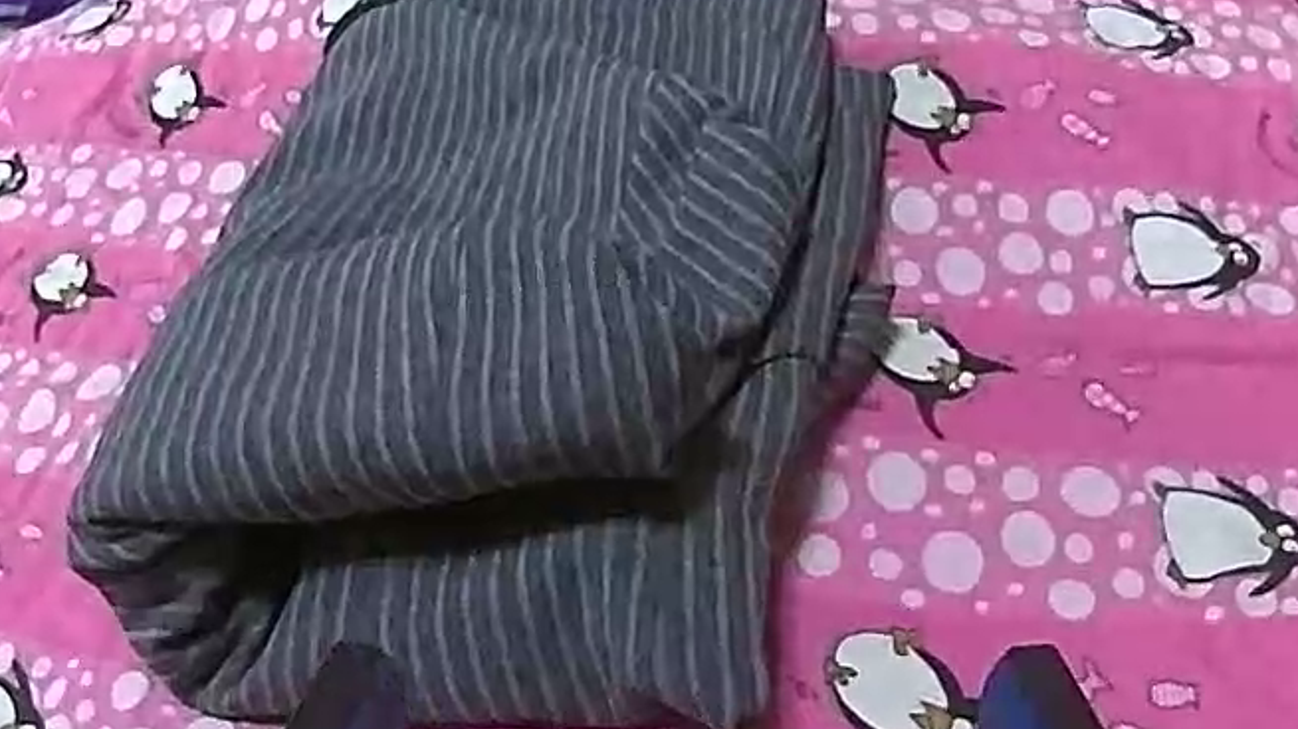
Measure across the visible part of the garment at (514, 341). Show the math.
Physical size ≈ 23.3 cm
Opposite edges: (161, 326), (874, 358)
Size in the image = √((874 − 161)² + (358 − 326)²) = 714 px
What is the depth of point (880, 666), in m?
0.327
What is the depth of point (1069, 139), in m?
0.481
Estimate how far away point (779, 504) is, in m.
0.373
